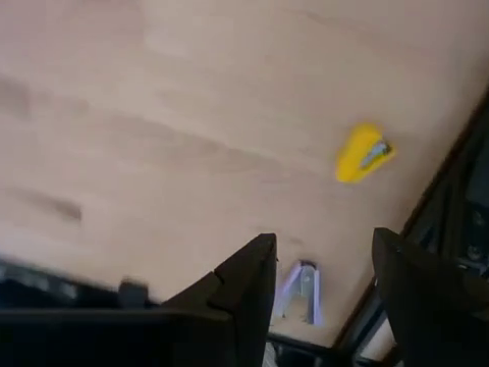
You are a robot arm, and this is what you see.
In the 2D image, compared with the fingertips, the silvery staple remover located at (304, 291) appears lower.
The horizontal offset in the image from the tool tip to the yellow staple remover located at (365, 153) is 3.7 centimeters to the right.
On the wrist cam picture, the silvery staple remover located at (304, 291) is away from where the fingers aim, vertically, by 13.6 centimeters down.
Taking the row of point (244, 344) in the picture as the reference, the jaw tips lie above it.
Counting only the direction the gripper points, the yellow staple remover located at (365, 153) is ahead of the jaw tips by 11.2 centimeters.
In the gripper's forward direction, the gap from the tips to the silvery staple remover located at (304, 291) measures 14.7 centimeters.
